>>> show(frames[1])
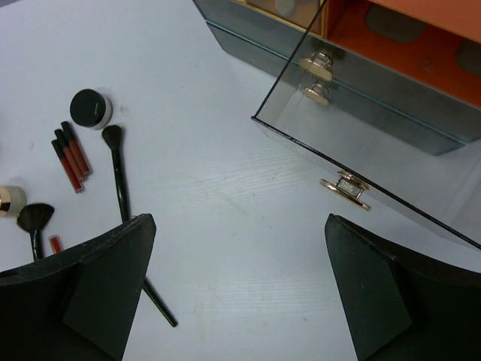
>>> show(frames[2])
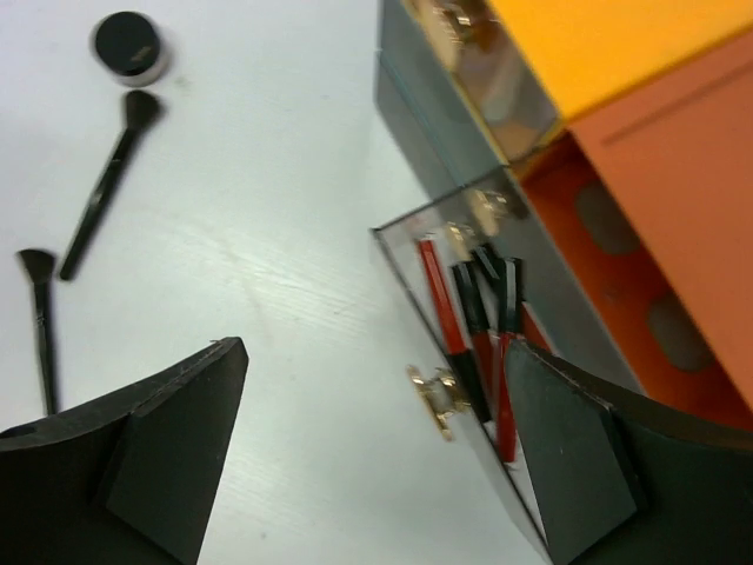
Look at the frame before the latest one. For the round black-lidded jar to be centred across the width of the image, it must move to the right.
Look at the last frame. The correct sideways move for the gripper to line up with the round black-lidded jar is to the left.
